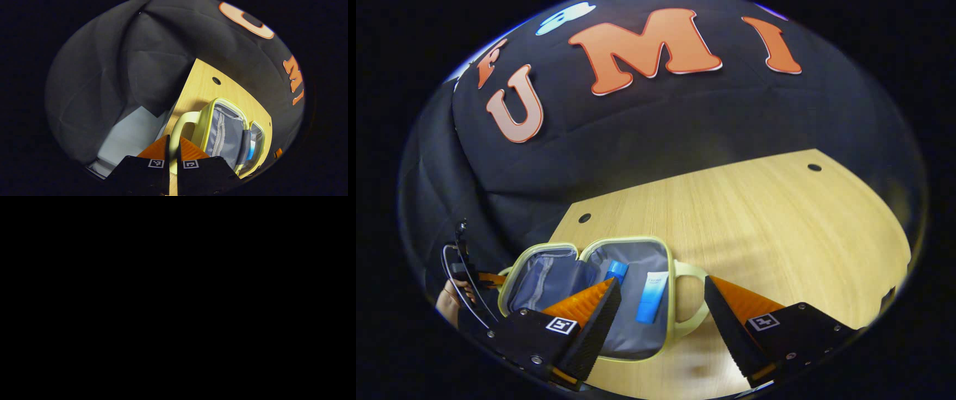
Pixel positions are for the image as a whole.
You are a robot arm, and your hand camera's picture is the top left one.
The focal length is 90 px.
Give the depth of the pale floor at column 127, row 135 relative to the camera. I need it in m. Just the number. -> 0.745
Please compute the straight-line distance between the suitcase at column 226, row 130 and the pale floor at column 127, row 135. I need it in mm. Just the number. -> 888
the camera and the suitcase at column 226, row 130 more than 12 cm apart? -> yes
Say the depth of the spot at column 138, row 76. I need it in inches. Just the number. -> 20.9
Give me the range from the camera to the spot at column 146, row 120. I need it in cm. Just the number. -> 88.0
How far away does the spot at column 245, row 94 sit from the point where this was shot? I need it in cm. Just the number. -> 47.1
